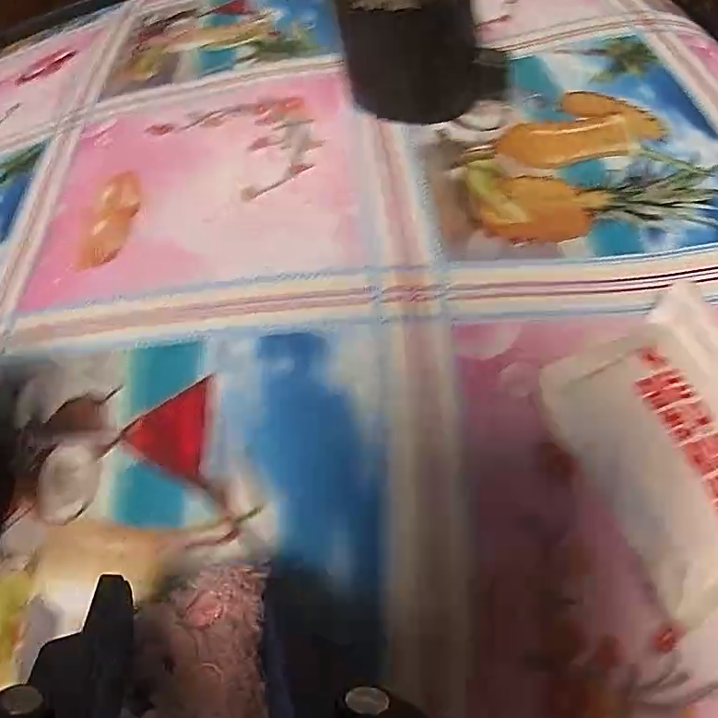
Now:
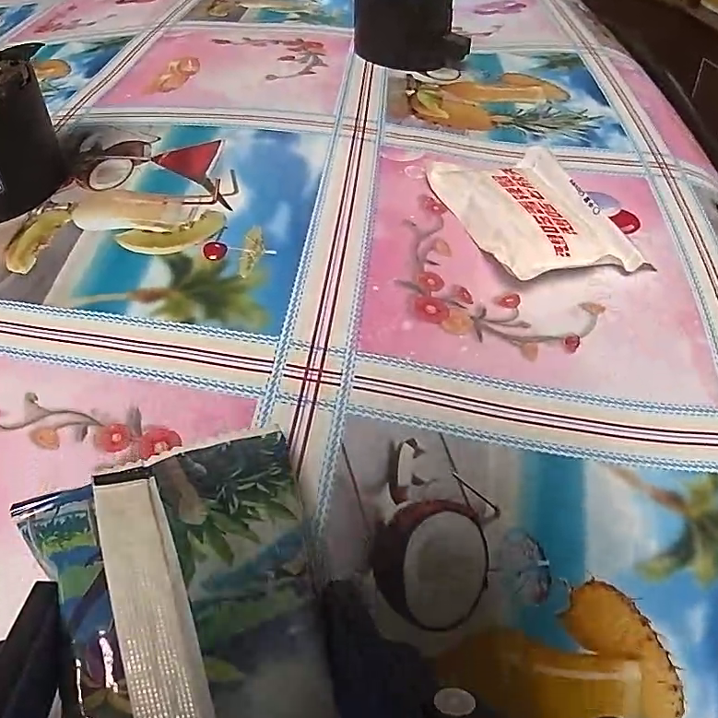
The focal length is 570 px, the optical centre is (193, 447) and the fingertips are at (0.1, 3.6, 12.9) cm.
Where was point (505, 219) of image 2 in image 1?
[667, 497]
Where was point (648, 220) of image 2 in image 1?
out of view
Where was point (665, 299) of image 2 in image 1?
out of view
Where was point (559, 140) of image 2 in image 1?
[684, 234]
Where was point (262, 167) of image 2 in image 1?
[287, 433]
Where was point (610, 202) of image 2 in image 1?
out of view
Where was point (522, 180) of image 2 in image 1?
[675, 379]
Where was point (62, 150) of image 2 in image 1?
out of view
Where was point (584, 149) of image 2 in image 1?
out of view
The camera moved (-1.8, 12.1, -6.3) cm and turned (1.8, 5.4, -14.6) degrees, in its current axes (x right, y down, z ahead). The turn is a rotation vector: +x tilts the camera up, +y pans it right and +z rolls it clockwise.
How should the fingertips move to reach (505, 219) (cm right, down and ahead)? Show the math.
Match in image 1: (667, 497)
Lens distortion: too large to triangulate
Estimated depth ≈ 16.8 cm
Right of the camera ≈ 11.1 cm
Down from the camera ≈ -8.1 cm
From the fingertips = (right, down, depth) - fingertips = (11.1, -8.1, 16.8) - (0.1, 3.6, 12.9) = (11.0, -11.7, 3.9) cm
Is that point where the fingertips would close? no
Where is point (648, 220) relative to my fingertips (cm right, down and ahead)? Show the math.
Match in image 1: out of view, so can't triangulate
Estimated depth ≈ 15.9 cm
Right of the camera ≈ 18.2 cm
Down from the camera ≈ -9.1 cm
From the fingertips = (right, down, depth) - fingertips = (18.2, -9.1, 15.9) - (0.1, 3.6, 12.9) = (18.1, -12.7, 3.0) cm
Is that point where the fingertips would close? no
